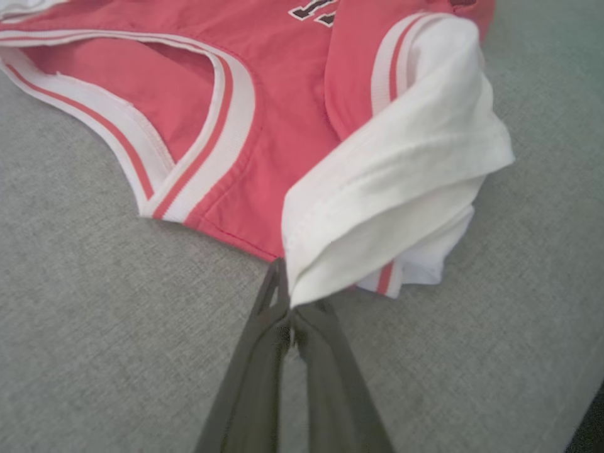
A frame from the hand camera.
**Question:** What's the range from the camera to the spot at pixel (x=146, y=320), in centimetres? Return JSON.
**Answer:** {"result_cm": 10.1}

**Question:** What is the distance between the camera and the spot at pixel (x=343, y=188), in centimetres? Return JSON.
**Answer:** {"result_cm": 9.0}

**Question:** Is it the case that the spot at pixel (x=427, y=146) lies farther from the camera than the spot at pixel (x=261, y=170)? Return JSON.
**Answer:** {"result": false}

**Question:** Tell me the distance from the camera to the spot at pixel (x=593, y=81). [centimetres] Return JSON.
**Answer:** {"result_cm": 19.2}

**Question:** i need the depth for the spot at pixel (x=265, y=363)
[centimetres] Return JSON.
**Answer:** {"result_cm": 6.5}

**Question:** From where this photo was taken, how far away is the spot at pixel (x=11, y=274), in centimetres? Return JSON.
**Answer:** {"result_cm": 10.5}

